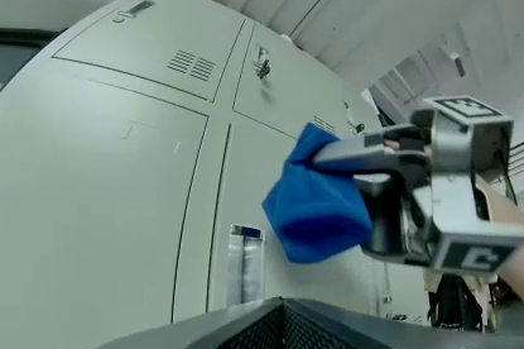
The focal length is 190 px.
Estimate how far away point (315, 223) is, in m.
0.138
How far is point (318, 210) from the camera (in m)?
0.135
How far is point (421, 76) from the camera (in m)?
3.684
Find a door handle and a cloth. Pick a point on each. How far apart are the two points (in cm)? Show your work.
Door handle: at (243, 264), depth ~ 19.4 cm
Cloth: at (313, 201), depth ~ 13.8 cm
Gap across the image ~ 9.3 cm
Depth gap = 19.4 - 13.8 = 5.6 cm
Distance = sqrt(gap across the image**2 + depth gap**2) = sqrt(9.3**2 + 5.6**2) = 10.9 cm
